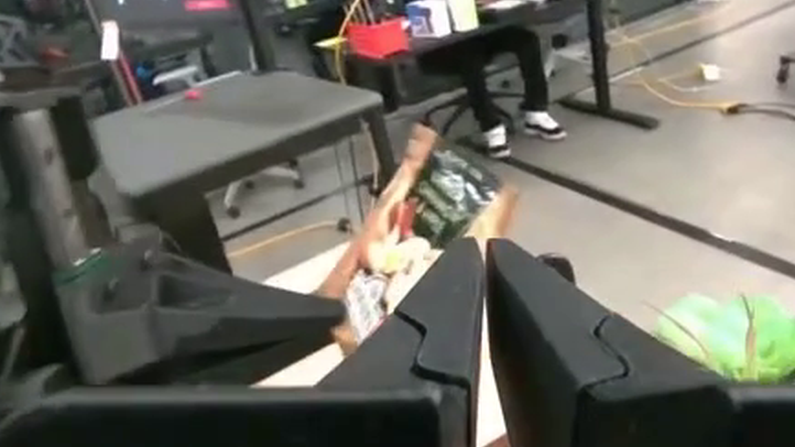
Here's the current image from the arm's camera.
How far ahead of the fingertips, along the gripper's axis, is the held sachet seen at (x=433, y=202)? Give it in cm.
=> About 7.1 centimetres
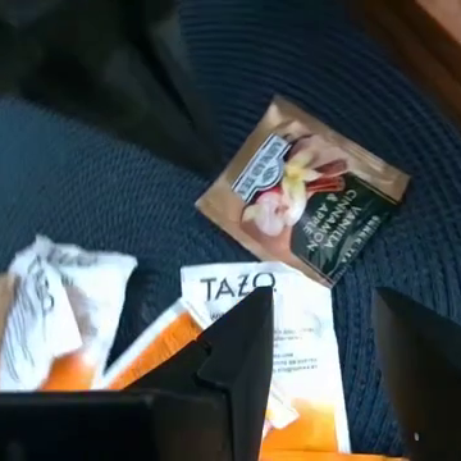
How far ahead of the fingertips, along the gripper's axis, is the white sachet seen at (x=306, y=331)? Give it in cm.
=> About 5.1 centimetres
